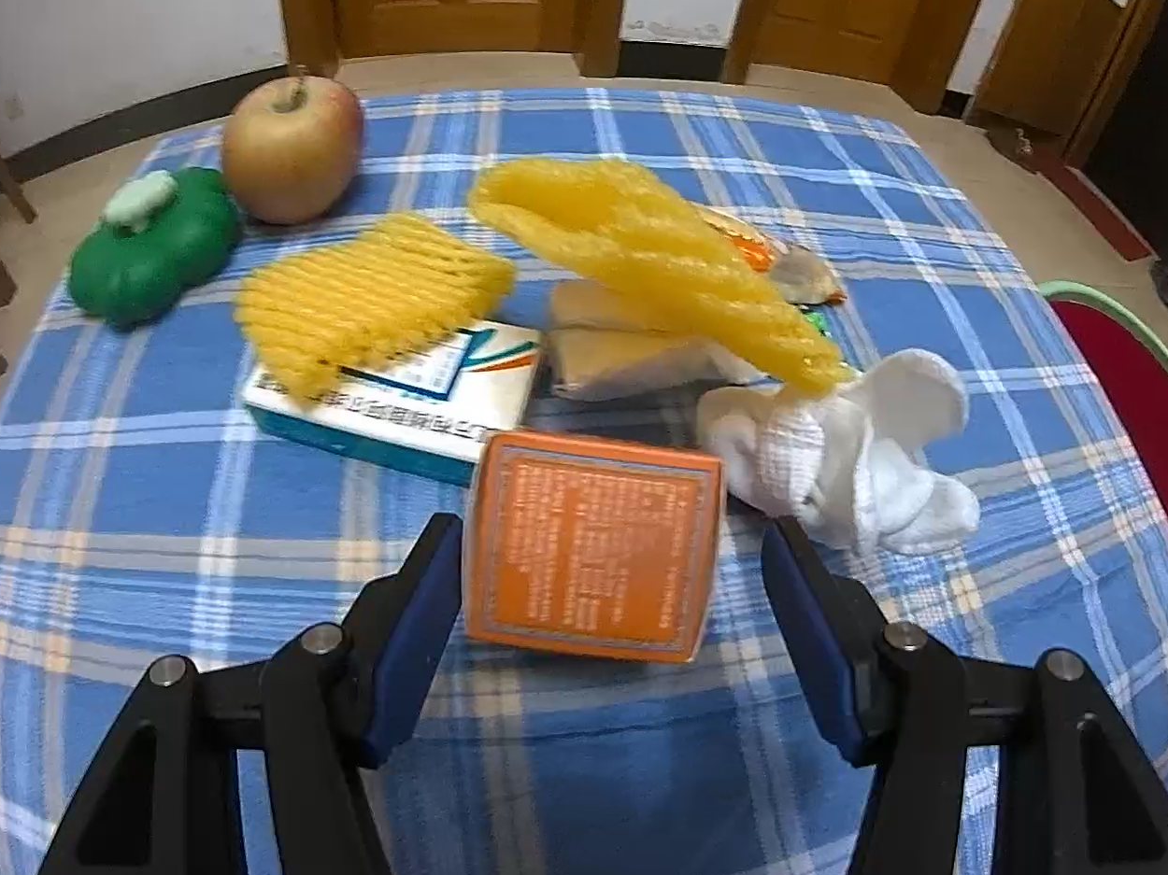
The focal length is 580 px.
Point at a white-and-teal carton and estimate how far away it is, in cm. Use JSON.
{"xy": [405, 404], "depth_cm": 15.6}
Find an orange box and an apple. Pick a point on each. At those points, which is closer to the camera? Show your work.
Orange box: at (592, 554), depth ~ 10.7 cm
Apple: at (293, 148), depth ~ 19.2 cm
Depths: 10.7 < 19.2
Closer to the camera: orange box
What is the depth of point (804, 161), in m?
0.313
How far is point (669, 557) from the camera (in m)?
0.109
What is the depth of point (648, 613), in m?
0.107
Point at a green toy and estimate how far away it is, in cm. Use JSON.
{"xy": [153, 246], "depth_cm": 17.7}
